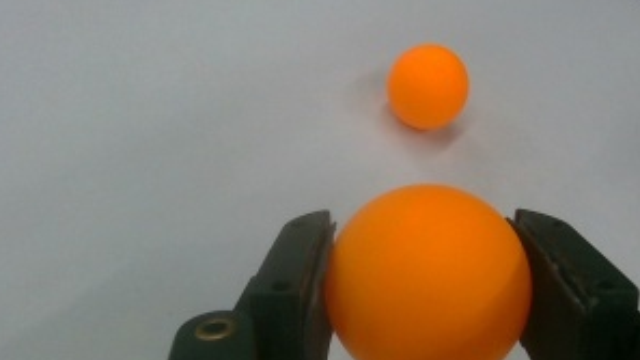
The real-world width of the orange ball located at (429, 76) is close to 0.037 m.
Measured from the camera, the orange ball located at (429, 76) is 0.213 m away.
